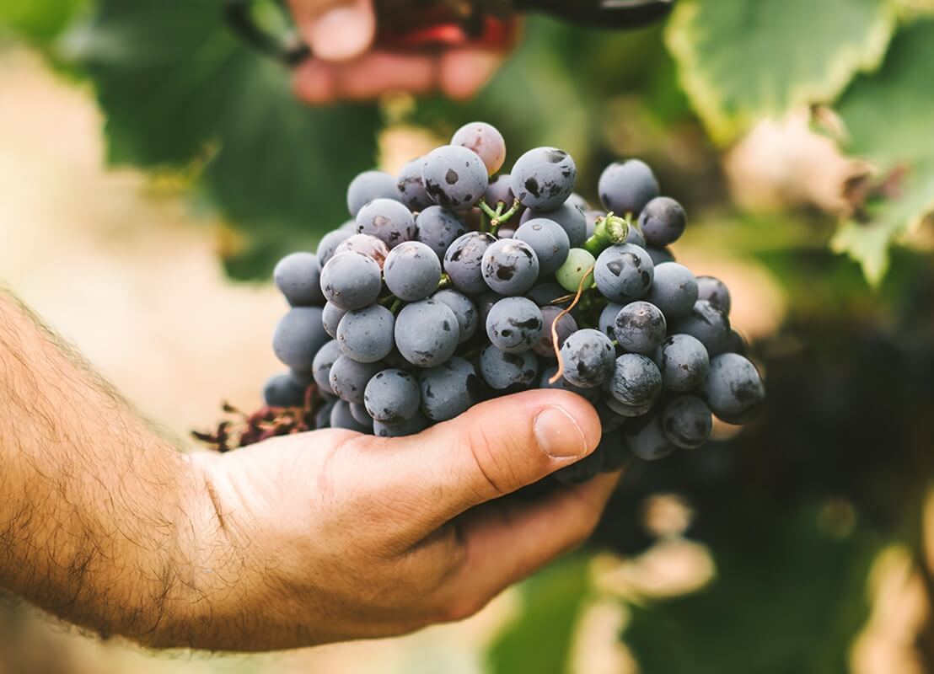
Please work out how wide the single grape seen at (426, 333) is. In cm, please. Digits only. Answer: 1.6
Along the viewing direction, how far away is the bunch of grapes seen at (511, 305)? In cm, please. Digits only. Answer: 32.3
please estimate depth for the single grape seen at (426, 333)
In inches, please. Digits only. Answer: 12.6
